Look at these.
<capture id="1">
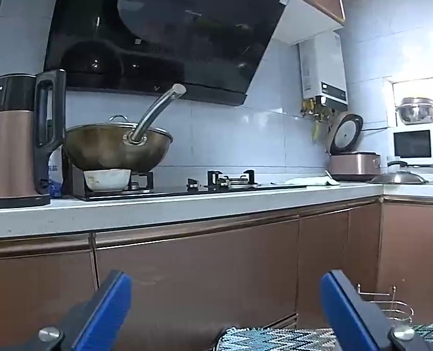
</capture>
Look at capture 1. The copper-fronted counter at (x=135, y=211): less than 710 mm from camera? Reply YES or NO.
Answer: YES.
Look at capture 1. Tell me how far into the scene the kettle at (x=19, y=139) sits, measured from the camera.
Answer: 467 mm.
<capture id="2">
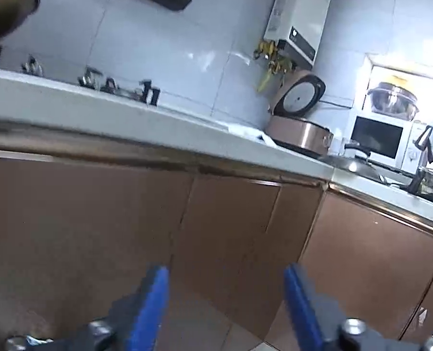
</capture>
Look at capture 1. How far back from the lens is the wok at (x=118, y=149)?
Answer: 703 mm.
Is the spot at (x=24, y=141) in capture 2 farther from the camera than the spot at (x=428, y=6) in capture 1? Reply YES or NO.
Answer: NO.
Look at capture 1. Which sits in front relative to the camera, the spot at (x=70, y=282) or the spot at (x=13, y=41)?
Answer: The spot at (x=70, y=282).
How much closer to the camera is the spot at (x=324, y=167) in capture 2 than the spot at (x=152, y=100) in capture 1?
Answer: 338 mm.
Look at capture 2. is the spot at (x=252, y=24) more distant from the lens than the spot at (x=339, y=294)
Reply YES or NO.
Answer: YES.
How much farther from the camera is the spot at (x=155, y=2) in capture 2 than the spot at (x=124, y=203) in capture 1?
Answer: 346 mm.
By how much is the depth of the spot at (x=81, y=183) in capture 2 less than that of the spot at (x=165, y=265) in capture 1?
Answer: 249 mm.
